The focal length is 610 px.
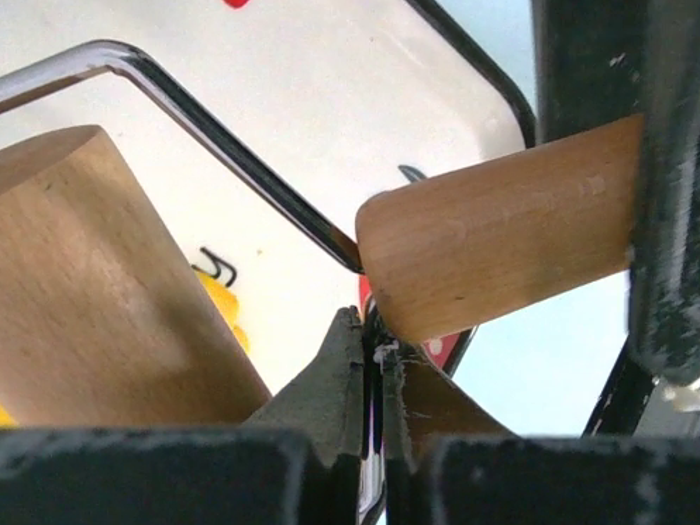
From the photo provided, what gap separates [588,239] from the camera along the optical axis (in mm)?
98

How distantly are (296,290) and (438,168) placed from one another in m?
0.079

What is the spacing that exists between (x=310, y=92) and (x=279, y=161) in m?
0.028

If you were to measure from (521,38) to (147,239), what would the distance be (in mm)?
223

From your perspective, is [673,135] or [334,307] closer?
[673,135]

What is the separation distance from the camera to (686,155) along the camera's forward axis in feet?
0.258

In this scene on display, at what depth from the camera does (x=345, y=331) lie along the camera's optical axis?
12.7cm

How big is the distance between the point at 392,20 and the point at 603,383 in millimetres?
214

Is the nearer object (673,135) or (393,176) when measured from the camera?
(673,135)

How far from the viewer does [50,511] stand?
1.31 inches

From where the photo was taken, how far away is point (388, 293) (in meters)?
0.102

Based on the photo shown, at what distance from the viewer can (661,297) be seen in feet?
0.291

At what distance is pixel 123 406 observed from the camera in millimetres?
103

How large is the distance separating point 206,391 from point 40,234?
0.129 ft

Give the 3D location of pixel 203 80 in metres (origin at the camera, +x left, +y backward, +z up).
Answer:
(0.049, -0.205, 0.061)

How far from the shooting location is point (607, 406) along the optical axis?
31.7 cm

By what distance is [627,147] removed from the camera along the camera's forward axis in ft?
0.325

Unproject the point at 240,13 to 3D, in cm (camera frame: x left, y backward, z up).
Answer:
(3.8, -20.8, 8.6)

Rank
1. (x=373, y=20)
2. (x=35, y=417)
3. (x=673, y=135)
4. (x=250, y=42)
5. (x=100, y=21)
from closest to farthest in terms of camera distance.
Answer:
(x=673, y=135) → (x=35, y=417) → (x=100, y=21) → (x=250, y=42) → (x=373, y=20)

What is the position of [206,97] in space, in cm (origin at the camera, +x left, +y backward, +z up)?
(4.8, -20.6, 5.6)

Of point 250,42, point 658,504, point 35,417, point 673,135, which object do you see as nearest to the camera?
point 658,504

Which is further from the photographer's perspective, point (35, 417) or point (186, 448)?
point (35, 417)

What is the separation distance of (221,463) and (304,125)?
0.199 meters
